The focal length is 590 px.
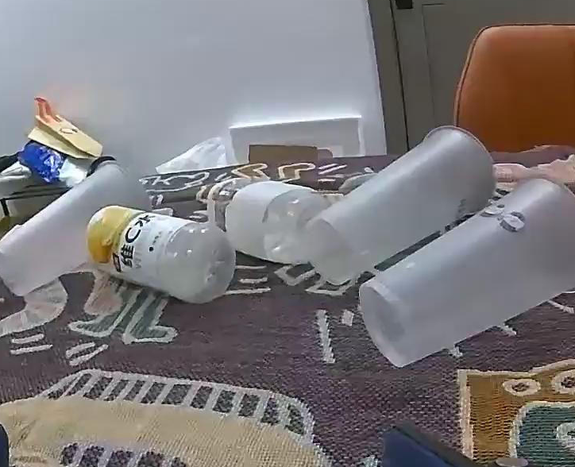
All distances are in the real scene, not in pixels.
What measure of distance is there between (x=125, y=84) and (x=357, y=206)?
178.9 centimetres

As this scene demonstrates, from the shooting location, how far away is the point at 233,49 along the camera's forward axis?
190.9 cm

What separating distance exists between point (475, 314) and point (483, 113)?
617 millimetres

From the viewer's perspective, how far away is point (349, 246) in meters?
0.42

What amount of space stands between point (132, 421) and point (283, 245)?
0.20 metres

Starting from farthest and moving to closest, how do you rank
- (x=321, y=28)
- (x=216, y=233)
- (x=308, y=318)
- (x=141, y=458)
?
(x=321, y=28)
(x=216, y=233)
(x=308, y=318)
(x=141, y=458)

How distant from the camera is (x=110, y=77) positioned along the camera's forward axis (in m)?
2.03

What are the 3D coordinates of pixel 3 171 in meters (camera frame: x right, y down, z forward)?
(-1.075, -0.256, 2.079)

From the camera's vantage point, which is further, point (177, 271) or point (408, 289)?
point (177, 271)

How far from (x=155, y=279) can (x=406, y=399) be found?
0.22m

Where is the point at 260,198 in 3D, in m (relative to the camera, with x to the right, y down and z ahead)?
(-0.022, -0.028, 0.476)

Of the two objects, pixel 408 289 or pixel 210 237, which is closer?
pixel 408 289

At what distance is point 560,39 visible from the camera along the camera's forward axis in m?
0.89

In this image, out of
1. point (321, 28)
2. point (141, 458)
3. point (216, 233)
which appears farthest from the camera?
point (321, 28)

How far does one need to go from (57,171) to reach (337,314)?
5.857ft

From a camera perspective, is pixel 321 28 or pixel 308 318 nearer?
pixel 308 318

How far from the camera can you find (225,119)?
2.01m

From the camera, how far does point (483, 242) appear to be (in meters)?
0.34

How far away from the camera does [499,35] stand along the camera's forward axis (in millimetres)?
899

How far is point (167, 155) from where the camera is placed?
82.79 inches

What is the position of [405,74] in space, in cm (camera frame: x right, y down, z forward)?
(38.4, -50.6, 182.2)

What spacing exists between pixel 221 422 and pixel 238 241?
20.5 centimetres

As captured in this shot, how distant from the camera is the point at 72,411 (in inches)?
13.07
